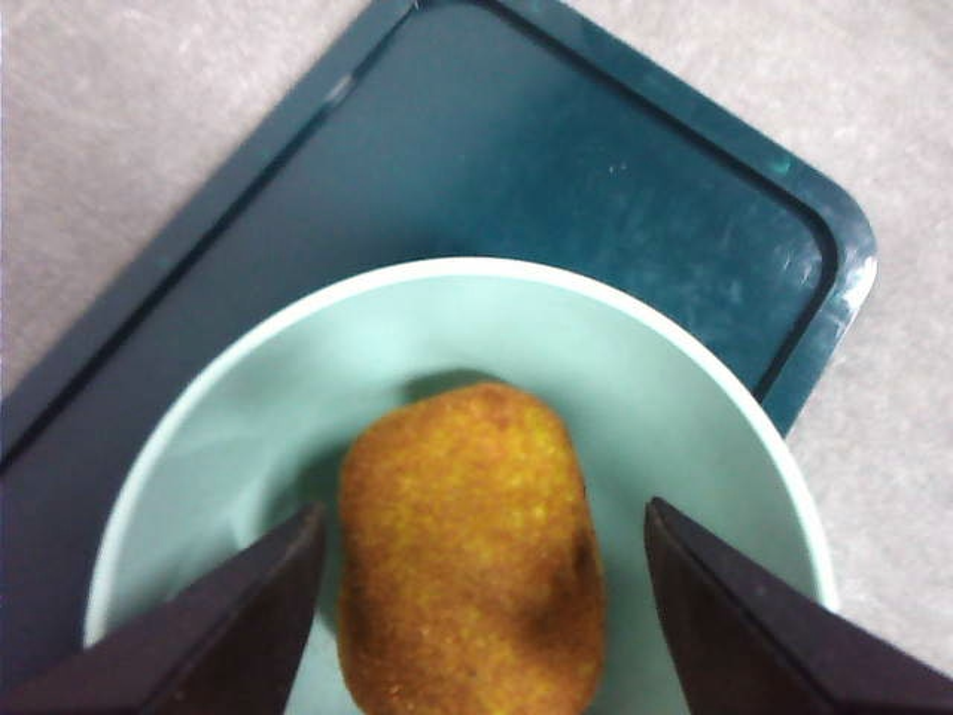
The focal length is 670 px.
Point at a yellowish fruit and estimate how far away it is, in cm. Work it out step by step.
Pixel: (471, 556)
Edge pixels: (343, 548), (599, 548)
Size in the image = 599 − 343 = 256 px
Actual size ≈ 4.9 cm
Depth = focal length × actual size ÷ size in the image = 670 × 4.9 ÷ 256 = 12.8 cm
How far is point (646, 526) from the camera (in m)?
0.122
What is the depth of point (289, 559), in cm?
10.3
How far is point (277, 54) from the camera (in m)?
0.198
